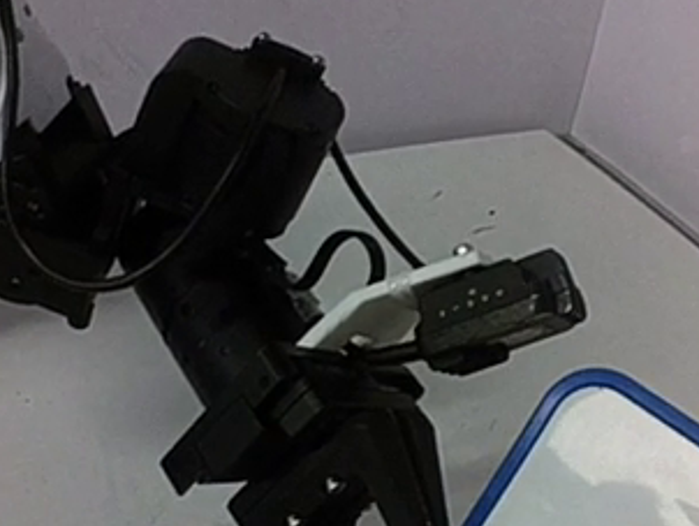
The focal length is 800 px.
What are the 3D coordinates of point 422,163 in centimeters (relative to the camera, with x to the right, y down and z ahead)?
(6.9, -9.5, 75.7)

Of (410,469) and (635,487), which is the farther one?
(410,469)

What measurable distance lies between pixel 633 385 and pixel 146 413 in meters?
0.316

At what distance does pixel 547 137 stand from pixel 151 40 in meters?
0.424

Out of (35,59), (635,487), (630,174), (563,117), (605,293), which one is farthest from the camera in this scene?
(563,117)

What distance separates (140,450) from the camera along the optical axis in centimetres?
43.6

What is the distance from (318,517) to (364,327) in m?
0.068

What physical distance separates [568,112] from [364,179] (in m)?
0.303

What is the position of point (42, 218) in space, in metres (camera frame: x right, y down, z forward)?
(-0.116, -0.019, 0.289)

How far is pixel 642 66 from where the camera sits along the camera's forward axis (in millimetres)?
770

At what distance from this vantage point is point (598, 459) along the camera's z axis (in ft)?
0.739

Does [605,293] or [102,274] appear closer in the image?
[102,274]

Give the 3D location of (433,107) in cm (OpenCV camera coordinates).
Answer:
(8.4, -15.8, 79.7)

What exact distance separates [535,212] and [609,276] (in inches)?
4.11

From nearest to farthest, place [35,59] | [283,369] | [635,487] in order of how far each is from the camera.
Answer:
[635,487] < [283,369] < [35,59]

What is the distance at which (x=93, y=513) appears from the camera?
0.396m

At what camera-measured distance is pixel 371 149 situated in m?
0.792

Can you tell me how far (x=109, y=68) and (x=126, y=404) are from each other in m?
0.294

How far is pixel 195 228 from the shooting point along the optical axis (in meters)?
0.281

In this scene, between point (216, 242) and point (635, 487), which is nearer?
point (635, 487)

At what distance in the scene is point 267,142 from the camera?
271mm

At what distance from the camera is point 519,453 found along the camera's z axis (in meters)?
0.241

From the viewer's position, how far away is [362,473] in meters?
0.252
